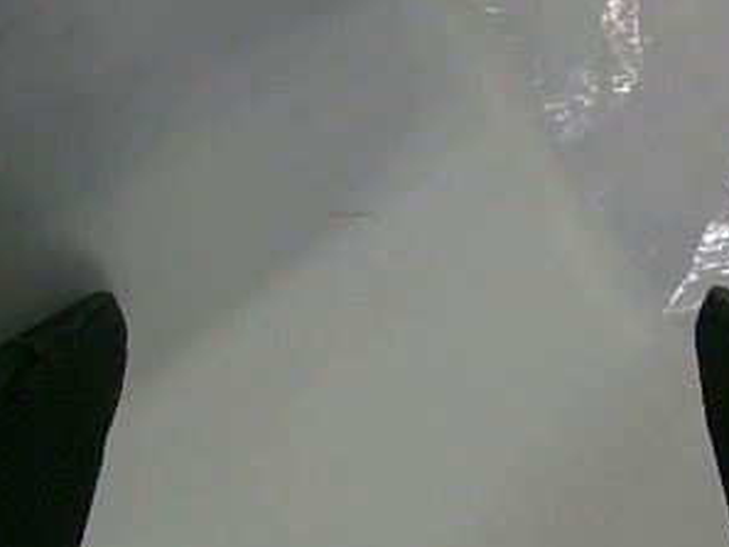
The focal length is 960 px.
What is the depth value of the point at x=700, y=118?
0.294 meters
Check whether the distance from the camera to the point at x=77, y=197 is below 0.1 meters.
nope
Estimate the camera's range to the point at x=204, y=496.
0.190 meters
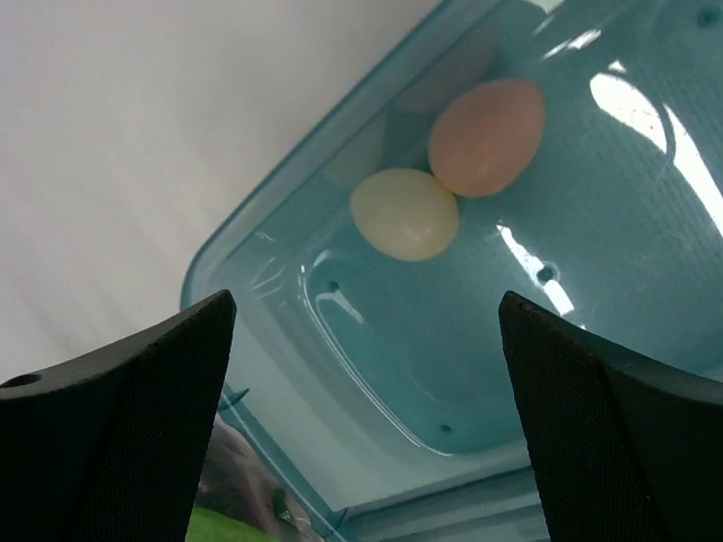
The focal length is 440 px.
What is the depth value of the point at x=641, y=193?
0.218 meters
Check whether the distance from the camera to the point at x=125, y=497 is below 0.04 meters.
nope
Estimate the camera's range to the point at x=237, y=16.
0.259 meters
